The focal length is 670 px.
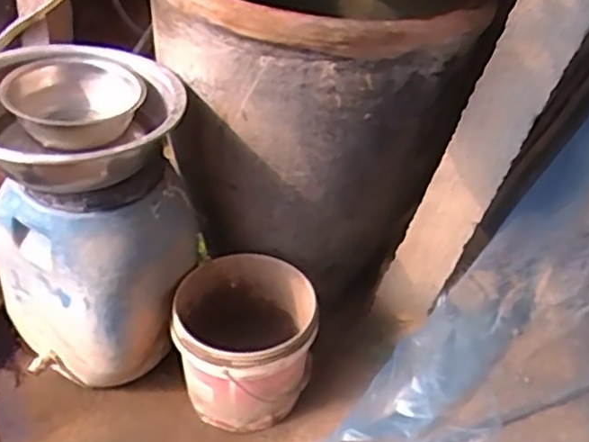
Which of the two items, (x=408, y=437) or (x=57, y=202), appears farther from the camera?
(x=408, y=437)

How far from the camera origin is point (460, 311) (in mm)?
1643

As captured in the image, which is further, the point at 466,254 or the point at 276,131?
the point at 466,254

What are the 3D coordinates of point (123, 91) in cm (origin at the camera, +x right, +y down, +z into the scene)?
(-37.1, -28.3, 149.0)

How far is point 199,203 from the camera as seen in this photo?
1.631 metres

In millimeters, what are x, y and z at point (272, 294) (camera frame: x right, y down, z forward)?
(-53, 178, 1653)

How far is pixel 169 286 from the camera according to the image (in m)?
1.478

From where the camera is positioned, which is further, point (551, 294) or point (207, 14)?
point (551, 294)

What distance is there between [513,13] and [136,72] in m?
0.809

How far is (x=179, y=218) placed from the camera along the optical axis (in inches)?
56.54

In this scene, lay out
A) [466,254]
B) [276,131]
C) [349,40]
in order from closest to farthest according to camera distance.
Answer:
[349,40], [276,131], [466,254]

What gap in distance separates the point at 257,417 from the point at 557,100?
1.066 meters

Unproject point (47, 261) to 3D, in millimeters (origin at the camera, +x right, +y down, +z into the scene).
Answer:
(-491, 79, 1391)

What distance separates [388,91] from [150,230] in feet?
1.836

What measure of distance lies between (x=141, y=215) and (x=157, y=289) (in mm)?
166

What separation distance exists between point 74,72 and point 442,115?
2.670ft

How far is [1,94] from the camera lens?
1341mm

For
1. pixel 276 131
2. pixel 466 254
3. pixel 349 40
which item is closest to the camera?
pixel 349 40

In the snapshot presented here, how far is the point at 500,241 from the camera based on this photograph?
1.447 m

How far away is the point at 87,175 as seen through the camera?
1.332m

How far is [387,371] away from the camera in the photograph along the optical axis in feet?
5.004

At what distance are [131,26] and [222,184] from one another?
116.2 centimetres

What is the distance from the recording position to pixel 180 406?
1634mm
